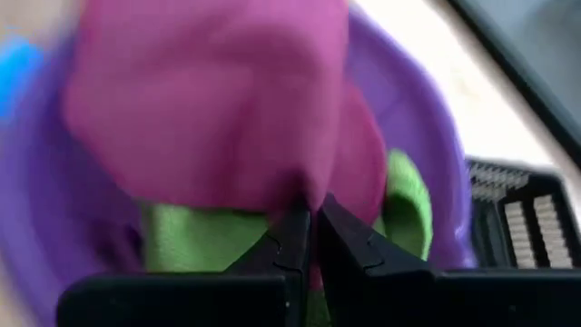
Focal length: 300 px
Q1. Give me the range from the camera to the magenta cloth at (x=218, y=100).
A1. Depth: 0.121 meters.

Q2. How much more depth does the spot at (x=523, y=262) have than the spot at (x=242, y=145)?
A2. 0.127 meters, approximately.

Q3. Estimate the camera's range to the spot at (x=269, y=66).
A3. Close to 0.118 meters.

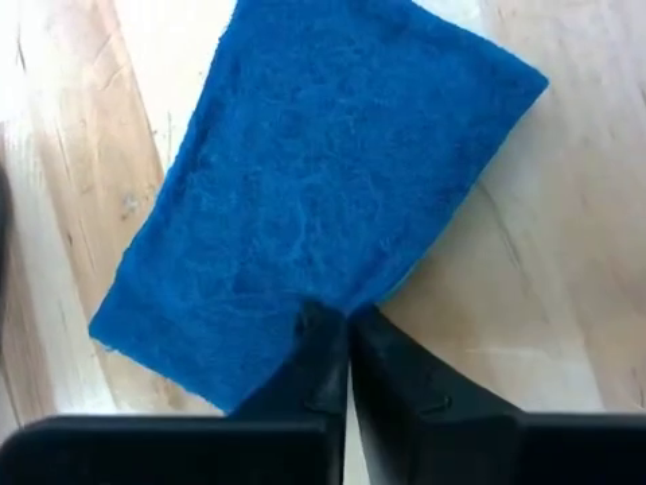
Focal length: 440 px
Q4. Give me the range from the camera to the spot at (x=471, y=217).
A4. Depth: 0.096 meters.

Q5. How much more depth does the spot at (x=66, y=235) have than the dark blue sponge at (x=318, y=189)?
A5. 0.034 meters, approximately.

Q6. Estimate the camera's range to the spot at (x=151, y=125).
A6. Close to 0.117 meters.

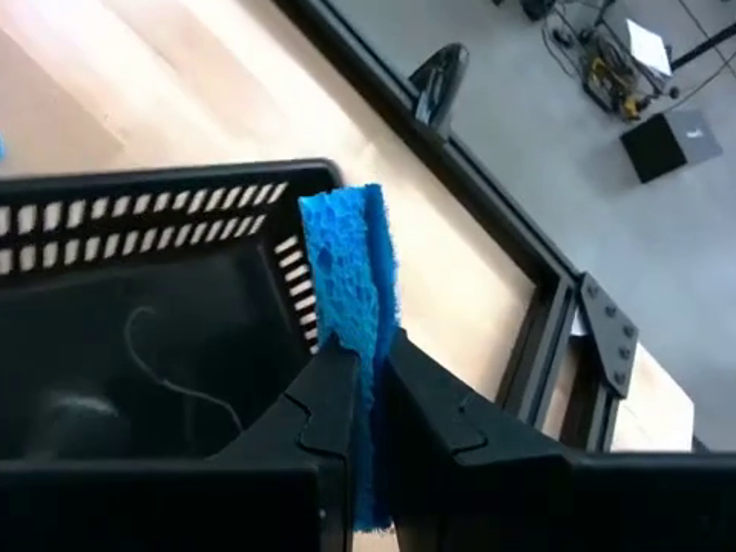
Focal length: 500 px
Q7. Give me the range from the camera to the black basket at (x=68, y=353).
A7. Depth: 0.173 meters.

Q8. How much more depth does the spot at (x=307, y=37) have than the spot at (x=167, y=160)?
A8. 0.078 meters, approximately.

Q9. Estimate the camera's range to the spot at (x=650, y=359).
A9. Close to 0.398 meters.

